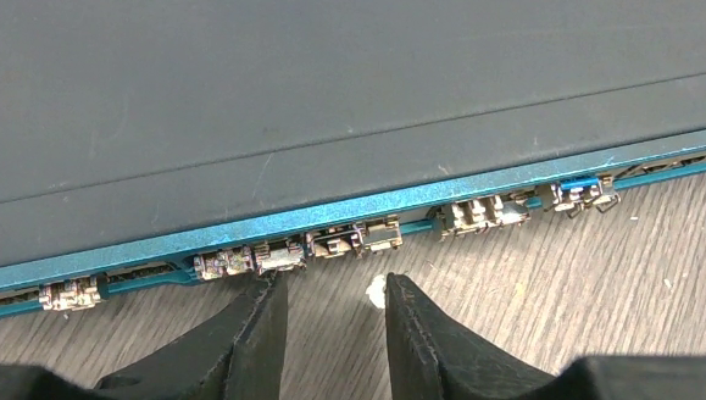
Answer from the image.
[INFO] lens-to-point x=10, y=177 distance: 12.7 cm
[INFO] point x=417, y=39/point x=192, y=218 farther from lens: Point x=417, y=39
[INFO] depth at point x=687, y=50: 15.3 cm
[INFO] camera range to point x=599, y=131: 14.2 cm
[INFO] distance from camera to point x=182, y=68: 14.0 cm
